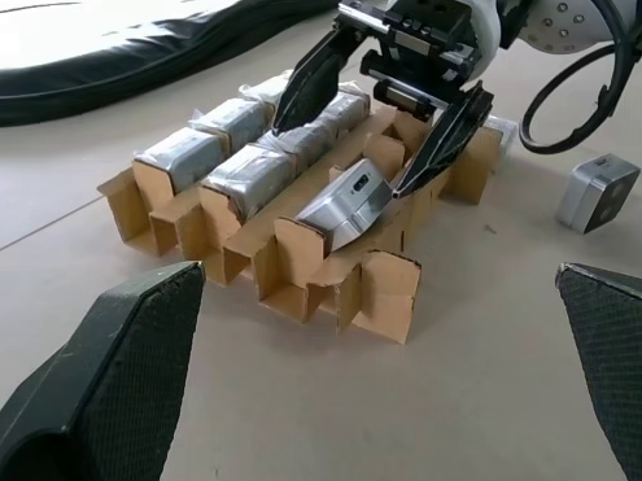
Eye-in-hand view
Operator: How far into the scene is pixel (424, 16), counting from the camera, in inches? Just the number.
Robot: 9.6
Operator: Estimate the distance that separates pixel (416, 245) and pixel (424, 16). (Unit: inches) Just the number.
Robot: 4.7
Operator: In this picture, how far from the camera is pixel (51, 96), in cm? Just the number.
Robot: 38.7
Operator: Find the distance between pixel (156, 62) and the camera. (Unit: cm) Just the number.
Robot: 44.0
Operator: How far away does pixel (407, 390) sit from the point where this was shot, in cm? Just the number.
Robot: 21.1
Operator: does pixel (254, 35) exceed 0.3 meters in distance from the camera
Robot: yep
